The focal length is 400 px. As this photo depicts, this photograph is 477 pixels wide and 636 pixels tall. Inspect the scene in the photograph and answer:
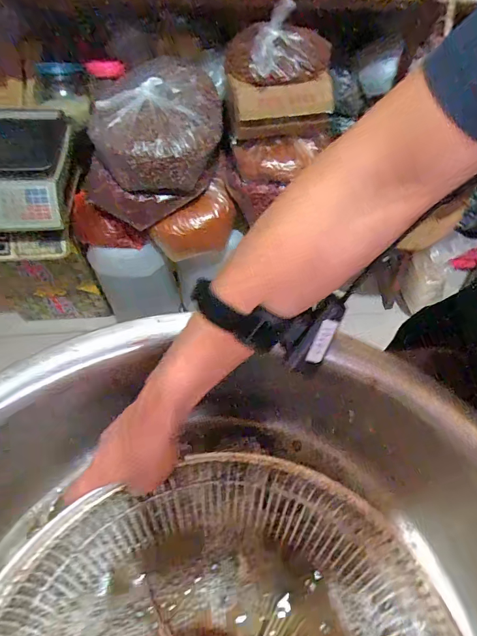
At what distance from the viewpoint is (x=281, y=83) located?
2.651 feet

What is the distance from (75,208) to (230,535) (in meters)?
0.840

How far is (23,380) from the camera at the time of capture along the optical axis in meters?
0.370

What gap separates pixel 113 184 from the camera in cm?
87.0

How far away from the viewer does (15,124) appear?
907 mm

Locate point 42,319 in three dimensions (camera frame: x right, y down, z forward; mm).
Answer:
(-668, -1, 1392)

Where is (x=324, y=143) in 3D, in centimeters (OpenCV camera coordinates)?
(21.2, -43.0, 94.4)

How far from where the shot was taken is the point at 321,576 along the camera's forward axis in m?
0.419

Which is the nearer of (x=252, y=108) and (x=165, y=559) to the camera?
(x=165, y=559)

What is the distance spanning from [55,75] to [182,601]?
1121 mm

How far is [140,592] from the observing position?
16.16 inches

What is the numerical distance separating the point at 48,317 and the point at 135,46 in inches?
34.83

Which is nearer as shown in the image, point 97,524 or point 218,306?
point 218,306

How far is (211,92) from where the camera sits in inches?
37.62

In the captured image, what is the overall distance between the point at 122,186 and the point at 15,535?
670 millimetres

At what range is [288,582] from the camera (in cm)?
41.8

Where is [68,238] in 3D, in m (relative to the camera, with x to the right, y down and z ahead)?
(-0.419, -0.200, 0.994)

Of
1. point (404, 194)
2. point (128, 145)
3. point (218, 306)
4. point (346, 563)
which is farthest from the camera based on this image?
point (128, 145)

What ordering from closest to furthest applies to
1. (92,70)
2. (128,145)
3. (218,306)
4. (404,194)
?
1. (404,194)
2. (218,306)
3. (128,145)
4. (92,70)

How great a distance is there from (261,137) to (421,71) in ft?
2.355

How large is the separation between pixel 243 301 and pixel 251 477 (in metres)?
0.244

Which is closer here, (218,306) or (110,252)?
(218,306)

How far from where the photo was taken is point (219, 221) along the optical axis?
1012 mm
